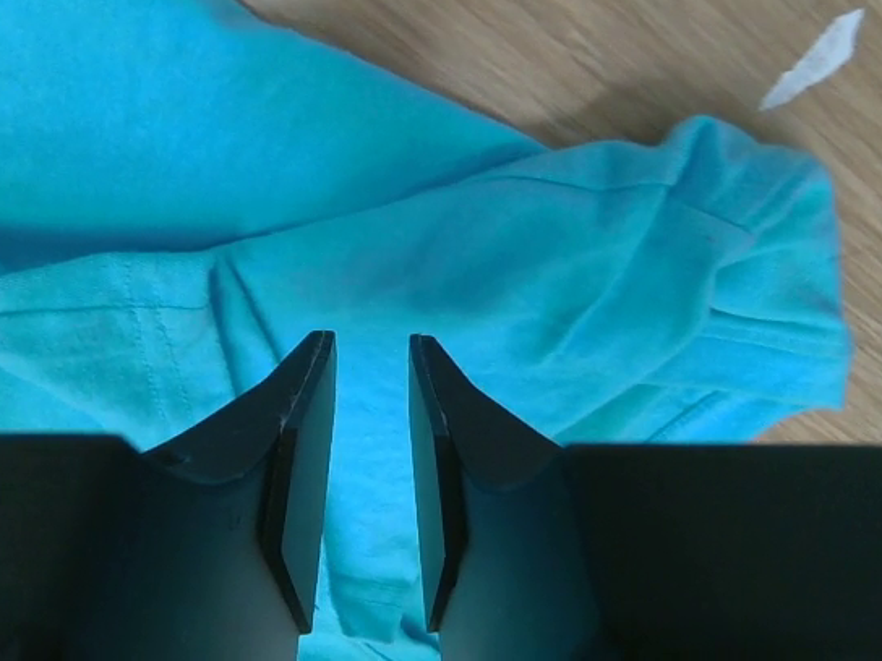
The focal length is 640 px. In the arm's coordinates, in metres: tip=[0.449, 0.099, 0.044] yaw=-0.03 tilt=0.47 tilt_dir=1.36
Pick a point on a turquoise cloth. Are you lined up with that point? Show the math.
Turquoise cloth: pixel (127, 183)
Where the gripper would land: (365, 325)
Error right in the picture ≈ -0.056 m
Error up in the picture ≈ 0.034 m
Picture right, in the arm's axes = (cos(yaw), sin(yaw)) = (cos(-0.03), sin(-0.03)) = (1.000, -0.030)
Picture up, in the arm's axes = (-sin(yaw), cos(yaw)) = (0.030, 1.000)
Move = error right × picture right + error up × picture up = -0.056 × (1.000, -0.030) + 0.034 × (0.030, 1.000) = (-0.055, 0.036) m
Goal = tip + move = (0.449, 0.099) + (-0.055, 0.036) = (0.394, 0.135) m
Distance to move = √((-0.055)² + 0.036²) = 0.066 m
Lined up (within 0.02 m)? 0.066 ≥ 0.02, so no
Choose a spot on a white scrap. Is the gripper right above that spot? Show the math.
White scrap: pixel (834, 49)
Where the gripper would land: (365, 325)
Error right in the picture ≈ 0.117 m
Error up in the picture ≈ 0.066 m
Picture right, in the arm's axes = (cos(yaw), sin(yaw)) = (cos(-0.03), sin(-0.03)) = (1.000, -0.030)
Picture up, in the arm's axes = (-sin(yaw), cos(yaw)) = (0.030, 1.000)
Move = error right × picture right + error up × picture up = 0.117 × (1.000, -0.030) + 0.066 × (0.030, 1.000) = (0.119, 0.062) m
Goal = tip + move = (0.449, 0.099) + (0.119, 0.062) = (0.568, 0.161) m
Distance to move = √(0.119² + 0.062²) = 0.134 m
Lined up (within 0.02 m)? 0.134 ≥ 0.02, so no
